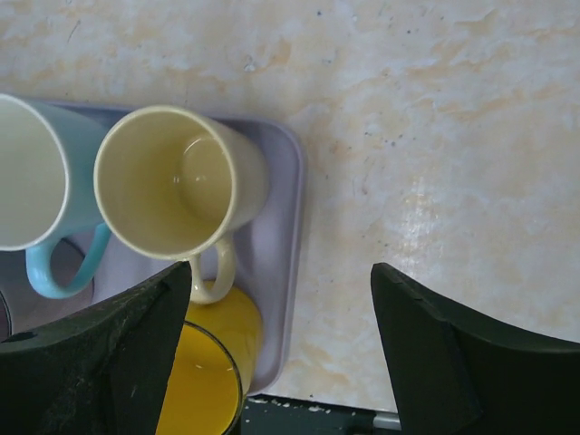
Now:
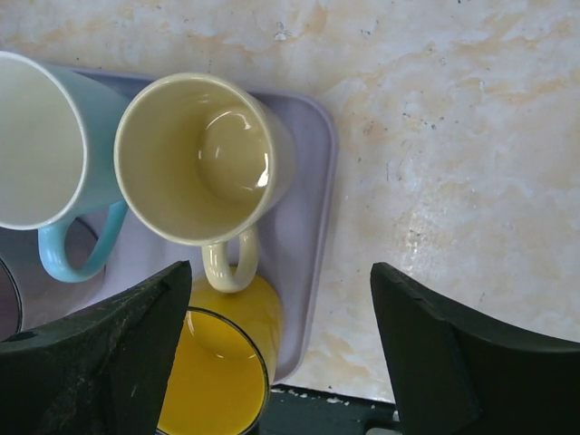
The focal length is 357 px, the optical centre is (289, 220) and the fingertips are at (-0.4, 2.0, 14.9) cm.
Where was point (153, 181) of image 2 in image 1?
[131, 202]
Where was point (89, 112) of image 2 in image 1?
[71, 143]
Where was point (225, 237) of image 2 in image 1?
[197, 250]
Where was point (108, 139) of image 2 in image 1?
[89, 165]
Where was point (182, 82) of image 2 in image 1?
[152, 113]
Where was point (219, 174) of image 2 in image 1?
[196, 196]
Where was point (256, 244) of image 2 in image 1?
[232, 258]
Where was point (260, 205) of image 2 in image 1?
[226, 218]
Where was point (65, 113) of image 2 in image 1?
[49, 145]
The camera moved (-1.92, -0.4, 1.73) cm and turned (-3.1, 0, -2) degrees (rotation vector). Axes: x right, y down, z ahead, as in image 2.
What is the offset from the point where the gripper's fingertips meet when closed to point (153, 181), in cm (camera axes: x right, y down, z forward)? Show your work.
Match in image 1: (131, 202)
Lens distortion: small
With the camera's turn undone = (131, 202) rotated by (3.1, 0, 2) degrees = (131, 177)
Shift in x = 131 - 153 = -22 px
Pixels from centre = 131 - 289 = -158 px
Depth = (focal length × move right - pixels from centre × move ahead) / shift = (357 × (-1.92) - (-158) × 1.73) / (-22) = (-685.44 - (-273.34)) / (-22) = -412.1 / (-22) = 18.7 cm
Right of the camera = (x - centre x) × depth / focal length = (153 - 289) × 18.7 / 357 = -7.1 cm
Down from the camera = (y - centre y) × depth / focal length = (181 - 220) × 18.7 / 357 = -2.0 cm
From the fingertips = (right, down, depth) - fingertips = (-7.1, -2.0, 18.7) - (-0.4, 2.0, 14.9) = (-6.7, -4.0, 3.8) cm
Between the fingers? no
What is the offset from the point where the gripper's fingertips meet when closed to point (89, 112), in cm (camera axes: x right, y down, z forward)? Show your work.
Match in image 1: (71, 143)
Lens distortion: small
With the camera's turn undone = (71, 143) rotated by (3.1, 0, 2) degrees = (71, 115)
Shift in x = 71 - 89 = -18 px
Pixels from centre = 71 - 289 = -218 px
Depth = (focal length × move right - pixels from centre × move ahead) / shift = (357 × (-1.92) - (-218) × 1.73) / (-18) = (-685.44 - (-377.14)) / (-18) = -308.3 / (-18) = 17.1 cm
Right of the camera = (x - centre x) × depth / focal length = (89 - 289) × 17.1 / 357 = -9.6 cm
Down from the camera = (y - centre y) × depth / focal length = (112 - 220) × 17.1 / 357 = -5.2 cm
From the fingertips = (right, down, depth) - fingertips = (-9.6, -5.2, 17.1) - (-0.4, 2.0, 14.9) = (-9.2, -7.2, 2.2) cm
Between the fingers? no
